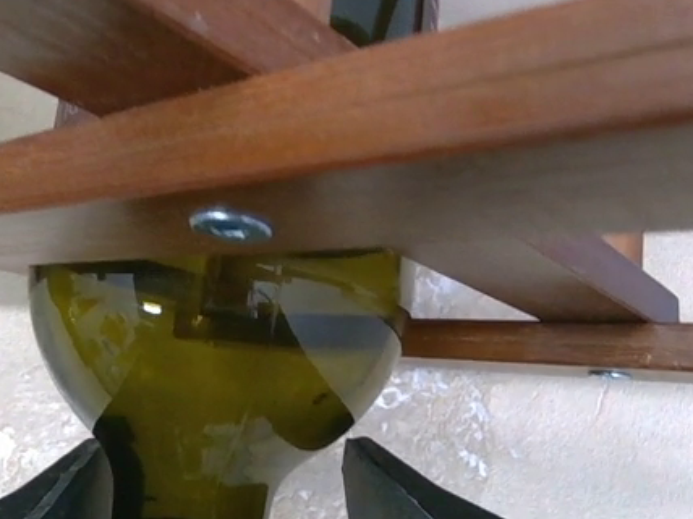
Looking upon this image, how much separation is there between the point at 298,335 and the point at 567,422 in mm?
149

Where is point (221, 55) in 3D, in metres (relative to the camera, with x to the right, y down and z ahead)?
(-0.009, -0.015, 0.052)

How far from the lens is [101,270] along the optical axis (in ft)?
0.351

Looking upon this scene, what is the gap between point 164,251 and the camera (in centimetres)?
7.8

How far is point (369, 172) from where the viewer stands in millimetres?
50

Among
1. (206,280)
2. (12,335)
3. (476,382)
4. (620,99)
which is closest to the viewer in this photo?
(620,99)

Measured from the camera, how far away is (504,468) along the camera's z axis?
8.83 inches

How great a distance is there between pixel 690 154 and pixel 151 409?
0.088 meters

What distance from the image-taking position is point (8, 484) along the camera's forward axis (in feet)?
0.631

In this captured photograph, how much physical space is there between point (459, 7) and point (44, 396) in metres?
0.190

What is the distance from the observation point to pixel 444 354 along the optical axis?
0.153 meters

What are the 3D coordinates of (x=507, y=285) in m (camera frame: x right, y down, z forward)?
(0.025, 0.004, 0.117)

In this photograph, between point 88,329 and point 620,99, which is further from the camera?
point 88,329

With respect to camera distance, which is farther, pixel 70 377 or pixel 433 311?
pixel 433 311

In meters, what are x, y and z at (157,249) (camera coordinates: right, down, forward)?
(-0.022, -0.001, 0.079)

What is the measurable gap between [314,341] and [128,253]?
3.9 centimetres

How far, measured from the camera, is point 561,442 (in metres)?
0.230

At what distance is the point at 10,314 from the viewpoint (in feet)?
0.664

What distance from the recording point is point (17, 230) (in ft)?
0.251

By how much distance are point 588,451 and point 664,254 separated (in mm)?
72

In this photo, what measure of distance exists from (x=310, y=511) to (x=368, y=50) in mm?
183

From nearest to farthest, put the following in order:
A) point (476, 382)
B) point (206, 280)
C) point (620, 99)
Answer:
1. point (620, 99)
2. point (206, 280)
3. point (476, 382)

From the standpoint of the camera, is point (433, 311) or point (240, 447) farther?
point (433, 311)
